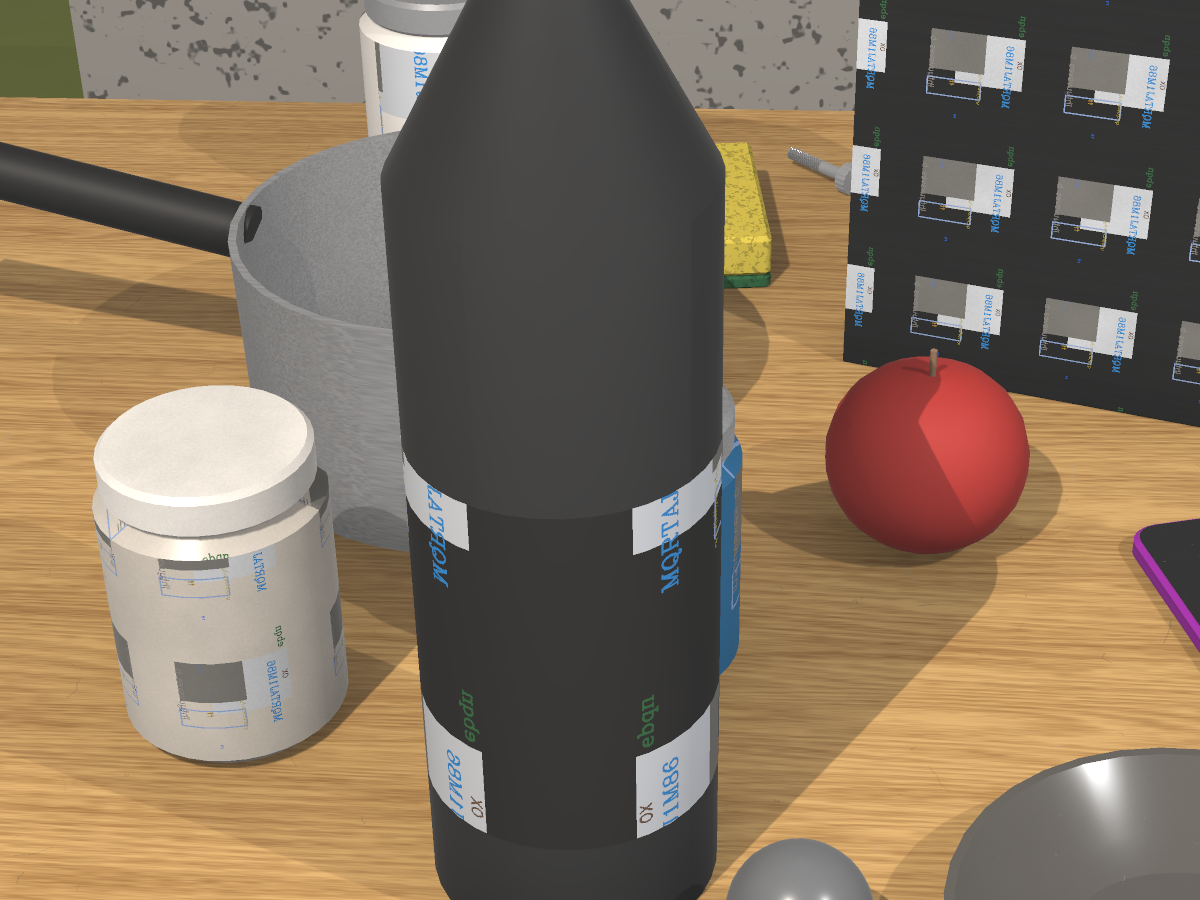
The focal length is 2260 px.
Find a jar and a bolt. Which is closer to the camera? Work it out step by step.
Jar: at (220, 572), depth ≈ 69.1 cm
Bolt: at (825, 168), depth ≈ 107.7 cm
Comparison: 69.1 < 107.7
Closer: jar
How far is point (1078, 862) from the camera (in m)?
0.681
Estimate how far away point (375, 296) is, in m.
0.948
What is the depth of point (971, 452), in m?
0.788
